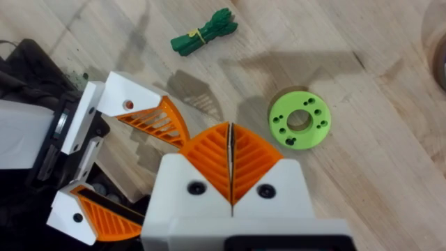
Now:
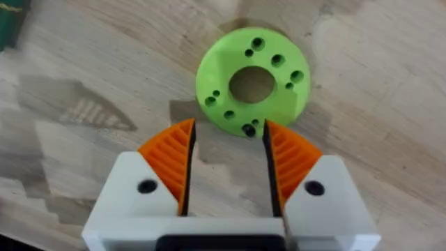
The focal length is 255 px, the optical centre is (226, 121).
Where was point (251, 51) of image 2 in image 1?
[306, 103]
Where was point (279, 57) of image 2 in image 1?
[318, 111]
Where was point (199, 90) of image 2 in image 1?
[272, 112]
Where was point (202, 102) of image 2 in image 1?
[271, 119]
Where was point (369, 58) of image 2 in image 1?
[360, 129]
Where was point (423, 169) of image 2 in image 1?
[373, 205]
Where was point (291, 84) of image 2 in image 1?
[320, 126]
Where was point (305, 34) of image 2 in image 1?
[333, 105]
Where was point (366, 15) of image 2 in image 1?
[364, 108]
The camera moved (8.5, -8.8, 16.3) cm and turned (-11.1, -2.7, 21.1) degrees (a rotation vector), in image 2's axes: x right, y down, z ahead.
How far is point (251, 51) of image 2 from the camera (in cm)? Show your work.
Same point in image 1: (306, 103)
Lens distortion: small
Corrected for the turn = (306, 103) rotated by (11.1, 2.7, -21.1) degrees = (301, 20)
Parallax in x = 301 - 251 = 50 px
Pixels from centre = 301 - 226 = 75 px
Depth = (focal length * move right - pixels from centre * move ahead) / parallax = (255 * 8.5 - 75 * 16.3) / 50 = (2167.5 - 1222.5) / 50 = 945 / 50 = 18.9 cm
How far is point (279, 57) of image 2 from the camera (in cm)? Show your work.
Same point in image 1: (318, 111)
Lens distortion: small
Corrected for the turn = (318, 111) rotated by (11.1, 2.7, -21.1) degrees = (316, 24)
Parallax in x = 316 - 279 = 37 px
Pixels from centre = 316 - 226 = 90 px
Depth = (focal length * move right - pixels from centre * move ahead) / parallax = (255 * 8.5 - 90 * 16.3) / 37 = (2167.5 - 1467) / 37 = 700.5 / 37 = 18.9 cm
